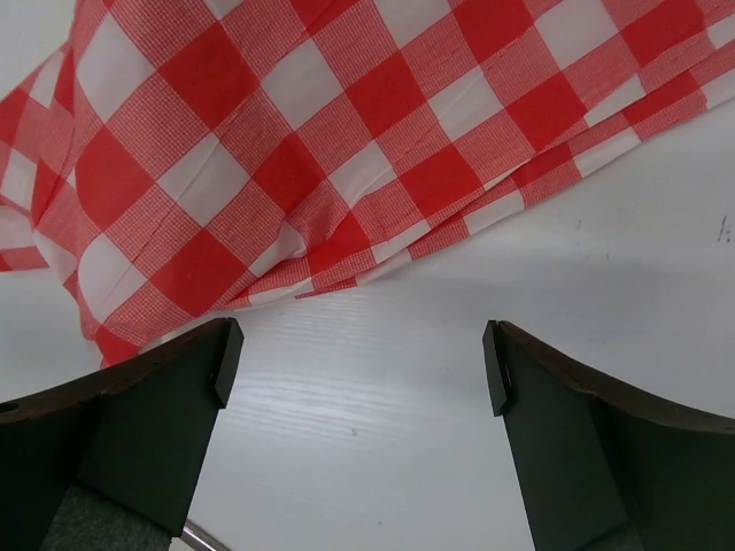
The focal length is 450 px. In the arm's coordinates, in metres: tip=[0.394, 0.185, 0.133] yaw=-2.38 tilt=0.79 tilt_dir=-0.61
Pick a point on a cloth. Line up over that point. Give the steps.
Cloth: at (208, 155)
Going straight down, the gripper lands at: (407, 286)
Gap right in the picture ≈ -0.074 m
Gap up in the picture ≈ 0.064 m
Picture right, in the arm's axes = (cos(yaw), sin(yaw)) = (cos(-2.38), sin(-2.38)) = (-0.724, -0.690)
Picture up, in the arm's axes = (-sin(yaw), cos(yaw)) = (0.690, -0.724)
Move = gap right × picture right + gap up × picture up = -0.074 × (-0.724, -0.690) + 0.064 × (0.690, -0.724) = (0.098, 0.005) m
Target = tip + move = (0.394, 0.185) + (0.098, 0.005) = (0.492, 0.190) m
Length of the move = √(0.098² + 0.005²) = 0.098 m
Lined up to begin with (within 0.02 m)? 0.098 ≥ 0.02, so no
